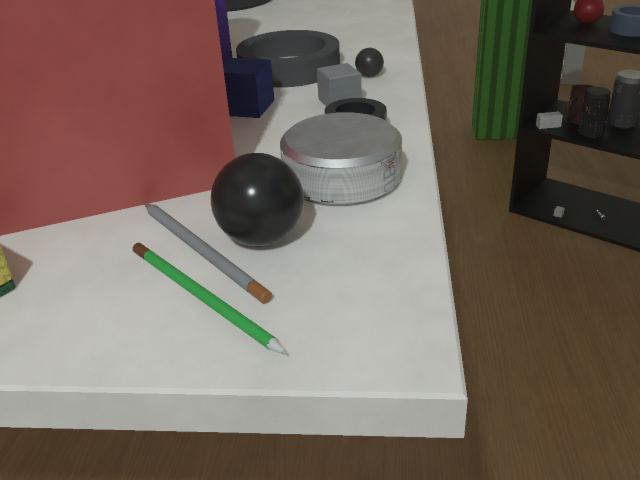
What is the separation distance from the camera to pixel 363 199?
1.529 feet

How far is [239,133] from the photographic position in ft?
1.899

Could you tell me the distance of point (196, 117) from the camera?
18.42 inches

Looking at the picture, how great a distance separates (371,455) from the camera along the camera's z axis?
4.433ft

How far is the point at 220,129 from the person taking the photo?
47.8 cm

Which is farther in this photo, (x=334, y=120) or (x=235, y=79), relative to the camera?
(x=235, y=79)

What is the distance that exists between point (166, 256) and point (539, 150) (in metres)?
1.839

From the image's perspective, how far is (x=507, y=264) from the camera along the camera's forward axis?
1.854 m

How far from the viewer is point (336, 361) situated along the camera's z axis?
0.345 meters

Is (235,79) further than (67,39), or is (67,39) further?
(235,79)

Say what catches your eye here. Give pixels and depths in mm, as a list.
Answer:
- pen [210, 254]: 417 mm
- ball [257, 199]: 398 mm

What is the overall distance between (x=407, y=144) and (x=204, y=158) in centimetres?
16.1

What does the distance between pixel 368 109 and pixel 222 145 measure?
5.69 inches

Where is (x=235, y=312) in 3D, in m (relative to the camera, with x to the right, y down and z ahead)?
(-0.045, 0.038, 0.370)

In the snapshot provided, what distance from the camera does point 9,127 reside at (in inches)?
16.87

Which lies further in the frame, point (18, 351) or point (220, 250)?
point (220, 250)

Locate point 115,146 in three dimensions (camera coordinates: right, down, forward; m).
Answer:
(-0.134, -0.061, 0.458)

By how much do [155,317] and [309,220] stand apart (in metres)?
0.126
